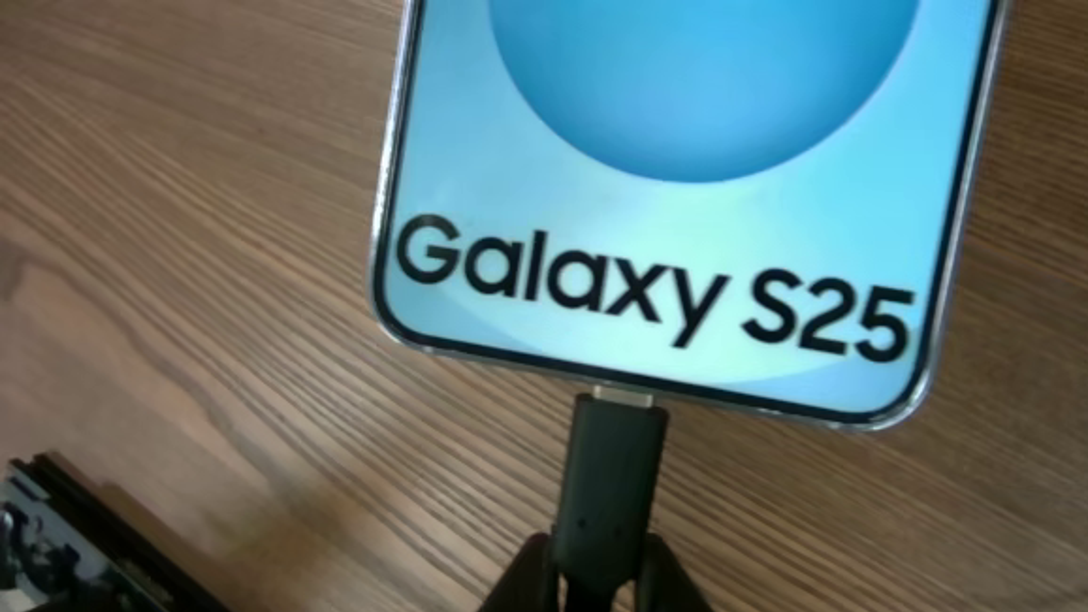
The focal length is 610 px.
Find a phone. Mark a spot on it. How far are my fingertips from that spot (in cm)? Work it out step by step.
Where the fingertips would meet: pixel (595, 561), depth ≈ 9.5 cm
Phone: pixel (680, 166), depth ≈ 7.3 cm
Forward = object depth - fingertip depth = 7.3 - 9.5 = -2.2 cm
Right of the fingertips ≈ 1.0 cm
Down from the fingertips ≈ -5.5 cm
Straight-line distance = √(forward² + right² + down²) = √((-2.2)² + 1.0² + (-5.5)²) = 6.0 cm
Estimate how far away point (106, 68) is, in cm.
37.3
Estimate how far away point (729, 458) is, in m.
0.254
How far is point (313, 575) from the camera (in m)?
0.338
